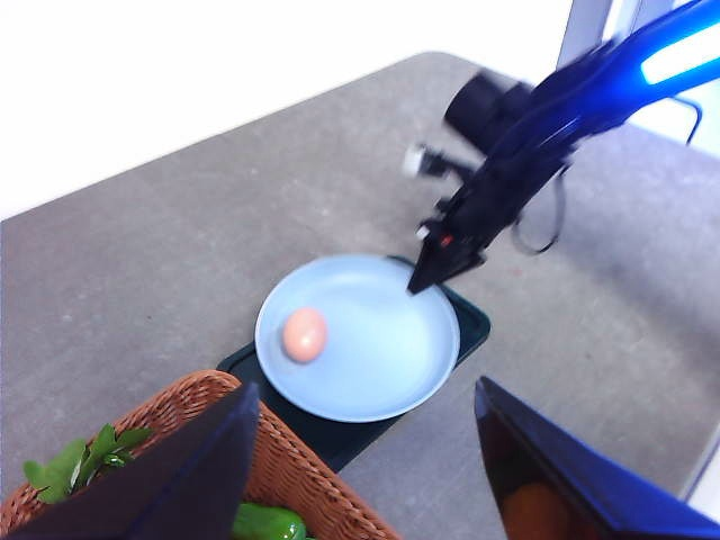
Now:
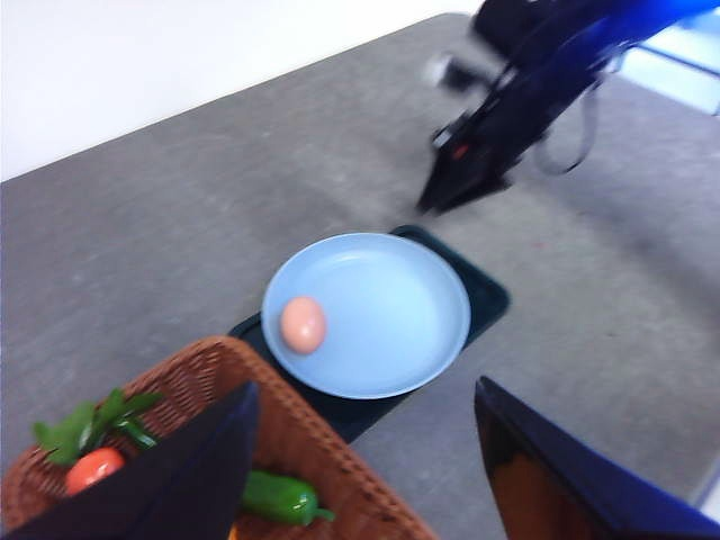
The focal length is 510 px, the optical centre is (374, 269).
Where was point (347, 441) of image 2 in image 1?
[335, 470]
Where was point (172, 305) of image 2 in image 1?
[162, 341]
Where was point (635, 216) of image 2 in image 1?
[608, 242]
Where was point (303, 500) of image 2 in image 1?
[291, 529]
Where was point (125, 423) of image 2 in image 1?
[115, 459]
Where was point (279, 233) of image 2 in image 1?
[266, 267]
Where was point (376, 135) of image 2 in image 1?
[359, 170]
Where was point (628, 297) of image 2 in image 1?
[603, 320]
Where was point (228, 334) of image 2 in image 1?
[217, 368]
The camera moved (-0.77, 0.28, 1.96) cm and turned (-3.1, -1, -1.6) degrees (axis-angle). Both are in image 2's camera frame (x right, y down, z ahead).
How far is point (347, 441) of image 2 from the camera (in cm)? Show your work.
In image 1: (335, 470)
Lens distortion: small
With the camera's turn undone = (335, 470) rotated by (3.1, 1, 1.6) degrees = (340, 438)
Disparity in x = 340 - 347 = -7 px, too small to triangulate
Estimated depth ≈ 44.4 cm
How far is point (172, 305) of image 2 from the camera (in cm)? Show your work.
In image 1: (162, 341)
Lens distortion: small
With the camera's turn undone = (162, 341) rotated by (3.1, 1, 1.6) degrees = (172, 307)
Disparity in y = 307 - 305 = 2 px, too small to triangulate
Estimated depth ≈ 54.4 cm
